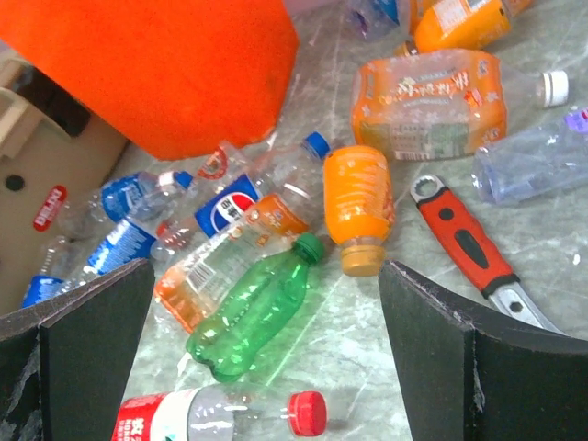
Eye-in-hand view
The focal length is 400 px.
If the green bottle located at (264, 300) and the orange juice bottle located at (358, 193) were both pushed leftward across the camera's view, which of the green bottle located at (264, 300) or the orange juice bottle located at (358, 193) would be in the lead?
the green bottle
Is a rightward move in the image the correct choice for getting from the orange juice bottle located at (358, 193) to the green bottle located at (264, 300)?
no
